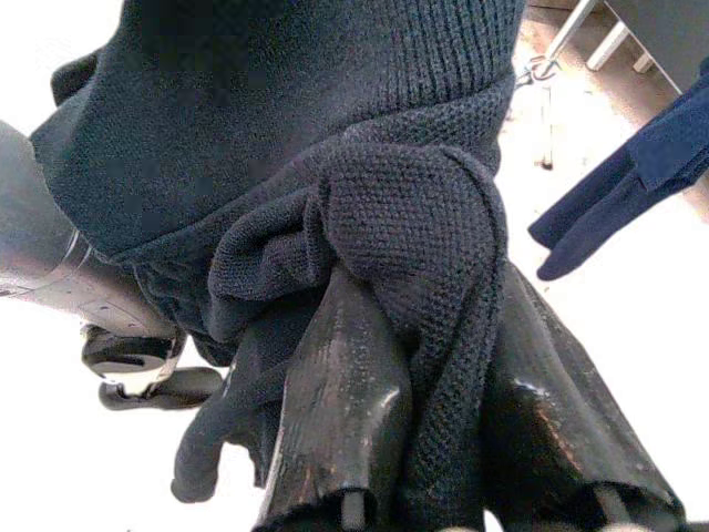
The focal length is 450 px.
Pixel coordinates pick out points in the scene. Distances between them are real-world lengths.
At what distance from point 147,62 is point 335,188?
0.239 feet

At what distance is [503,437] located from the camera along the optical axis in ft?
0.184

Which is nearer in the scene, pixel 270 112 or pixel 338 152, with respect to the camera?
pixel 338 152

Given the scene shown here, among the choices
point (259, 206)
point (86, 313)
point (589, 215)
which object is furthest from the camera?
point (589, 215)

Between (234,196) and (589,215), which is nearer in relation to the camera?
(234,196)

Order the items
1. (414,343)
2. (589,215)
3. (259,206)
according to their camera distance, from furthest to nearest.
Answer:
(589,215), (259,206), (414,343)

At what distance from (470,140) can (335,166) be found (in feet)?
0.074

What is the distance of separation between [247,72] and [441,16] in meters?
0.049

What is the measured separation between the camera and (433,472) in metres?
0.057

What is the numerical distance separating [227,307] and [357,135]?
65 mm

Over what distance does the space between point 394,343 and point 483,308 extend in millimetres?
13

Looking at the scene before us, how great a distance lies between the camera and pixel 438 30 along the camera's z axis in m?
0.070

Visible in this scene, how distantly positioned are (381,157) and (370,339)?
1.00 inches

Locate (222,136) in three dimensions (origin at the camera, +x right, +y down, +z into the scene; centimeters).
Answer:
(-3.4, -3.1, 11.2)

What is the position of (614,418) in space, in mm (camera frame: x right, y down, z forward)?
(32, 20, 55)

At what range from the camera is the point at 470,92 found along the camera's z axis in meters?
0.072

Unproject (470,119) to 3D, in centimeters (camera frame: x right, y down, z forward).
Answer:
(1.8, -2.2, 7.1)

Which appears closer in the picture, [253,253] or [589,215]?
[253,253]

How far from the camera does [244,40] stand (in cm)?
9.6

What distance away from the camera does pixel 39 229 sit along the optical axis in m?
0.222

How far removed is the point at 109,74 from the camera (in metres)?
0.112

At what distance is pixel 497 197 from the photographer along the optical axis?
2.38 inches

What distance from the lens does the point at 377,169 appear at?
0.209 feet
